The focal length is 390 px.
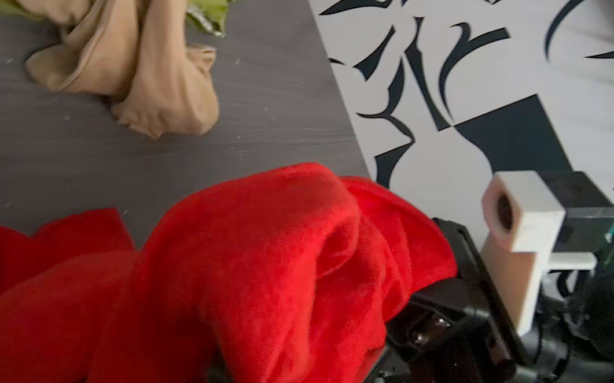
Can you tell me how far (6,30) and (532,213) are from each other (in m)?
0.352

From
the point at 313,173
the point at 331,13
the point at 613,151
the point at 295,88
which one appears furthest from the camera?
the point at 331,13

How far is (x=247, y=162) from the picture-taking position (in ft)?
1.491

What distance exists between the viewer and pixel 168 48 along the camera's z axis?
240 mm

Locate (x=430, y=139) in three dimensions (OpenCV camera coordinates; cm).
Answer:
(23.1, -9.9, 79.6)

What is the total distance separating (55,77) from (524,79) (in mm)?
727

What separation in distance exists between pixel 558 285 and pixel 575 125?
50.6 centimetres

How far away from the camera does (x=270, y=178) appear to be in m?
0.106

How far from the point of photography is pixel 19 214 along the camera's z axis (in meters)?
0.227

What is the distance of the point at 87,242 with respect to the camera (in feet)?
0.806

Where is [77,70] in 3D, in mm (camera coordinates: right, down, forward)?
(-154, -76, 232)

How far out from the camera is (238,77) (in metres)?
0.494

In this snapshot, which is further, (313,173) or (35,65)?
(35,65)

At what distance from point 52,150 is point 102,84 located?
5.8 centimetres

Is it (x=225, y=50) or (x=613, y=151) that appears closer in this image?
(x=225, y=50)

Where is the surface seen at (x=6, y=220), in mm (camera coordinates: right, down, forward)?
(-188, 18, 219)

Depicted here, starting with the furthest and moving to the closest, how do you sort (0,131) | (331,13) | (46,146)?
(331,13) > (46,146) > (0,131)

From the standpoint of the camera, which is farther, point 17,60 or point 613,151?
point 613,151

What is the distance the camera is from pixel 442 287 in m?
0.253

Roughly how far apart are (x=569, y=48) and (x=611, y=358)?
553 millimetres

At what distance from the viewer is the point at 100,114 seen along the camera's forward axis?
11.68 inches

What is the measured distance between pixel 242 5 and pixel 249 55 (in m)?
0.088

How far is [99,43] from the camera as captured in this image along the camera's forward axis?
0.225 m
